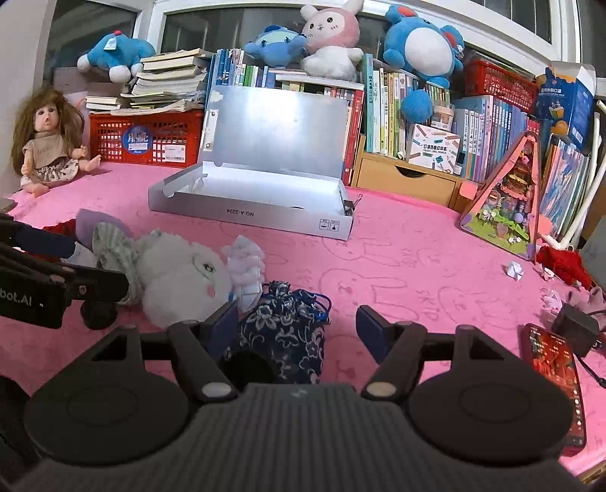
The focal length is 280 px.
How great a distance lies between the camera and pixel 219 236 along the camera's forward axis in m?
0.347

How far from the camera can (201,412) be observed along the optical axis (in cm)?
4.7

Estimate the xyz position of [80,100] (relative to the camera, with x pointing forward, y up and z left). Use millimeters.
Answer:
(538, 398, 618)

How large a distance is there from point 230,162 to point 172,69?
0.288 m

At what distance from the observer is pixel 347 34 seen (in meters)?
0.565

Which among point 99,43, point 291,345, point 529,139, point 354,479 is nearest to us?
point 354,479

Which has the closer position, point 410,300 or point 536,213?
point 410,300

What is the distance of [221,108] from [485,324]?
631 mm

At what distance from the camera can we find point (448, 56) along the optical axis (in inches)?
21.11

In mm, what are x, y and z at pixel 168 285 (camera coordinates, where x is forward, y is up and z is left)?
(186, -32, 95)

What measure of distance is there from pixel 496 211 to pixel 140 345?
60.3 cm

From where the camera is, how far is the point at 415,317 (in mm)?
258

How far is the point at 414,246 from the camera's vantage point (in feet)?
1.350

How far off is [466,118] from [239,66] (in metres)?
0.545

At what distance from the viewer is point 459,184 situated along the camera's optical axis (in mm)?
584

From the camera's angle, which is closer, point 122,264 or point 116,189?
point 122,264

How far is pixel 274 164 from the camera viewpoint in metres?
0.609

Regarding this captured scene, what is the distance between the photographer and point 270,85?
58.5 cm

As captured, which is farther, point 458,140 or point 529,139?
point 458,140

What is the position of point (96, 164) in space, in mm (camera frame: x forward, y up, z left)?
(492, 172, 456)

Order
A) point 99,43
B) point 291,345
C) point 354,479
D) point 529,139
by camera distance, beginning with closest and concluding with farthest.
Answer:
point 354,479, point 291,345, point 529,139, point 99,43

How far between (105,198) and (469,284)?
59.2 centimetres

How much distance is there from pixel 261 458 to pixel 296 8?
3.183ft
